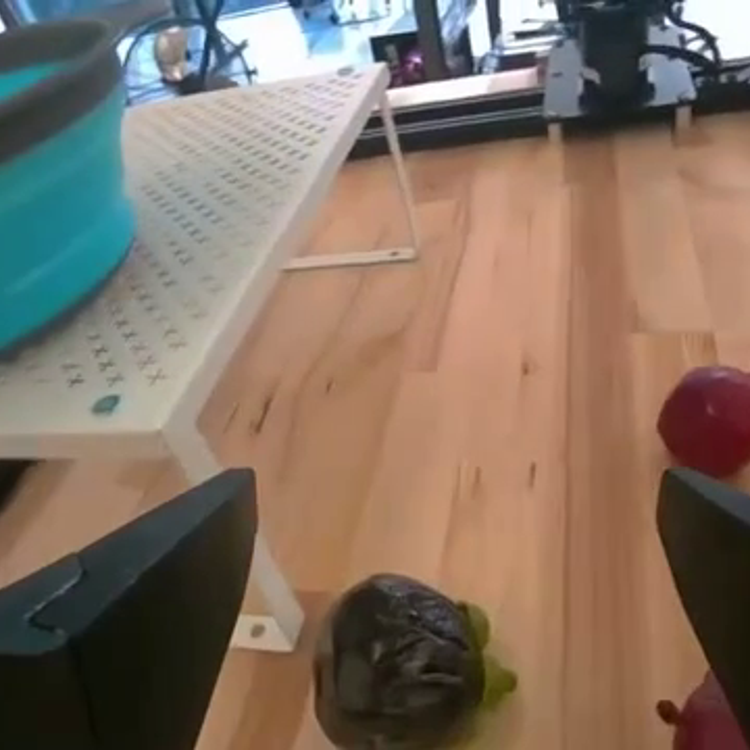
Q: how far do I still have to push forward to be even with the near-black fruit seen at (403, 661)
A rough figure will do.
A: ~8 cm
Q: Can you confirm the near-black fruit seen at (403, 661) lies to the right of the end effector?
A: no
